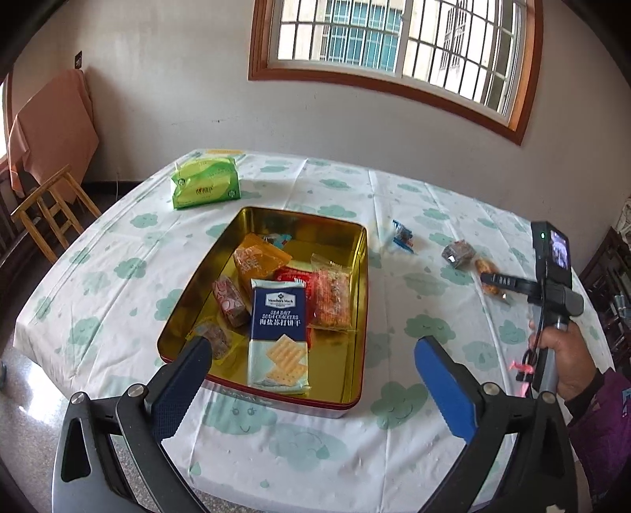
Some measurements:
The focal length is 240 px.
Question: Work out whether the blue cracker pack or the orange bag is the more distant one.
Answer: the orange bag

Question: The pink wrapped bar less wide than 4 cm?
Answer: yes

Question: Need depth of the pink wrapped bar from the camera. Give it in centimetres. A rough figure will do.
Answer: approx. 23 cm

